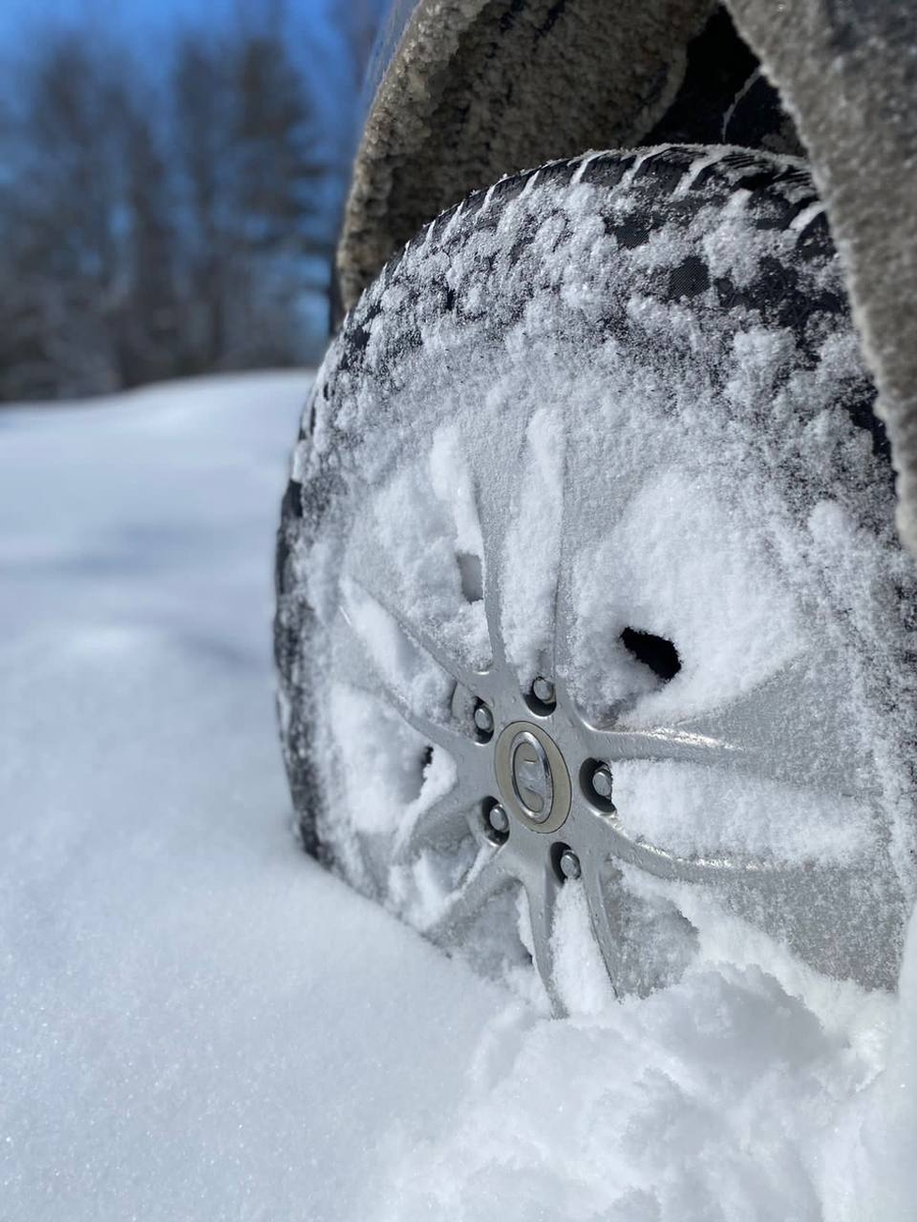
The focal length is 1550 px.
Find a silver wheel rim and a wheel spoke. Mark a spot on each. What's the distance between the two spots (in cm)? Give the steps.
Silver wheel rim: pixel (594, 812), depth: about 88.4 cm
Wheel spoke: pixel (756, 738), depth: about 79.9 cm
Gap across the image: about 9.0 cm
Depth gap = 88.4 - 79.9 = 8.5 cm
Straight-line distance = sqrt(gap across the image^2 + depth gap^2) = sqrt(9.0^2 + 8.5^2) = 12.4 cm
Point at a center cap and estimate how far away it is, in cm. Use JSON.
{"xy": [532, 776], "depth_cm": 91.7}
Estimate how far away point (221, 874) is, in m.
1.142
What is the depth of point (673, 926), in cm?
85.8
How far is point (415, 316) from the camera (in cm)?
93.0
